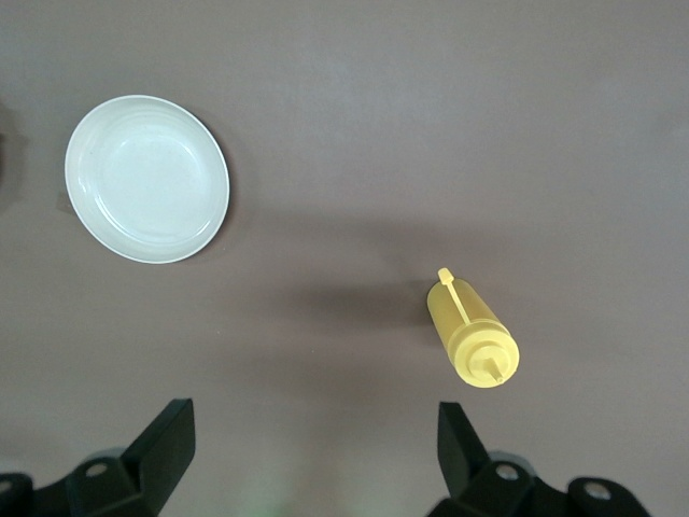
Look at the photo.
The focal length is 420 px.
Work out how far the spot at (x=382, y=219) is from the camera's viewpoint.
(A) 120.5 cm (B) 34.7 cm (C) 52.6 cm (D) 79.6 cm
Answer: (C)
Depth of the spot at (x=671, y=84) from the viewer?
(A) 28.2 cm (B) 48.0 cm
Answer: (B)
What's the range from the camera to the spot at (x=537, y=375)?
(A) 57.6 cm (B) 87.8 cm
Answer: (A)
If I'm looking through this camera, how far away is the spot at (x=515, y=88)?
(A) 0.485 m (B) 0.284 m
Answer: (A)
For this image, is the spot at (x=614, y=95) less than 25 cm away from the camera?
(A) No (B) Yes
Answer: (A)
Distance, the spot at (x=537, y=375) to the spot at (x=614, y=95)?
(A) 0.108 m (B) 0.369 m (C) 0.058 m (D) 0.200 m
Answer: (B)
